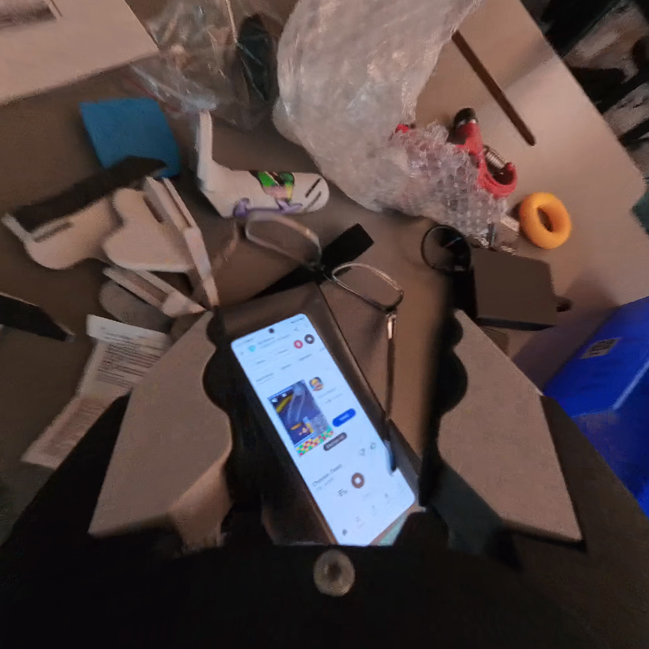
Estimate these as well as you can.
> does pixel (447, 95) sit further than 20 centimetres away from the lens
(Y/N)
Y.
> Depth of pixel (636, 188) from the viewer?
Around 49.0 centimetres.
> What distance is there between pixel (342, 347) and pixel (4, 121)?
Around 27.1 centimetres.
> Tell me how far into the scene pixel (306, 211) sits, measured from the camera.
Around 27.5 centimetres.
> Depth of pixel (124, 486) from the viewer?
Around 6.5 centimetres.
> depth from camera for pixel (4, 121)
Around 23.7 centimetres.
